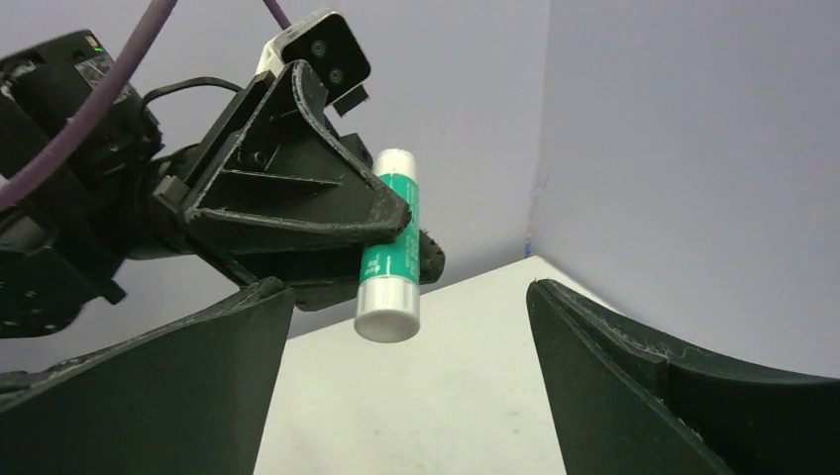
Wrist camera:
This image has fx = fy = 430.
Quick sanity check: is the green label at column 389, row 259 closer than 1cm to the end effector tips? no
